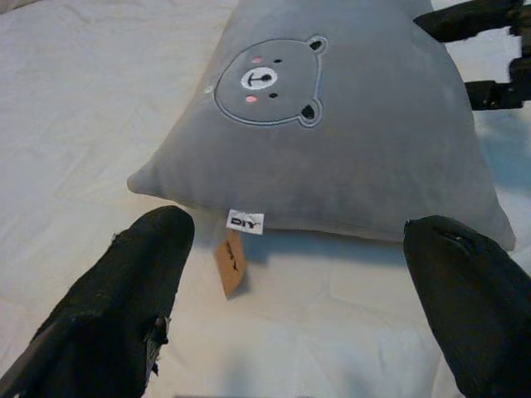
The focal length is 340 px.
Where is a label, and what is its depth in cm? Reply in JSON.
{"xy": [250, 223], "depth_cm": 25.1}
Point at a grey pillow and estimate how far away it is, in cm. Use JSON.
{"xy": [327, 122], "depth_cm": 23.4}
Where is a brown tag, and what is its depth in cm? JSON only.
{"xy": [229, 257], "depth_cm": 28.7}
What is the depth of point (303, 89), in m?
0.238
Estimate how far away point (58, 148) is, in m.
0.453
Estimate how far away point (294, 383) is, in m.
0.253
